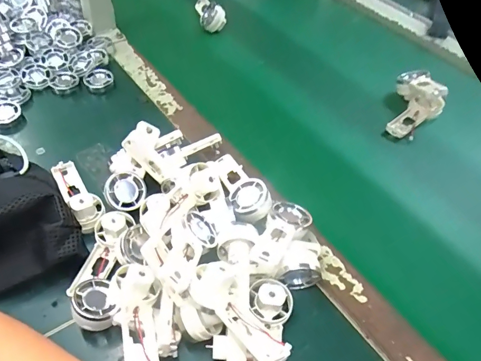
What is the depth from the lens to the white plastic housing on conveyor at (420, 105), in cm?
50.5
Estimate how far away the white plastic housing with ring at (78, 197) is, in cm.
41.2
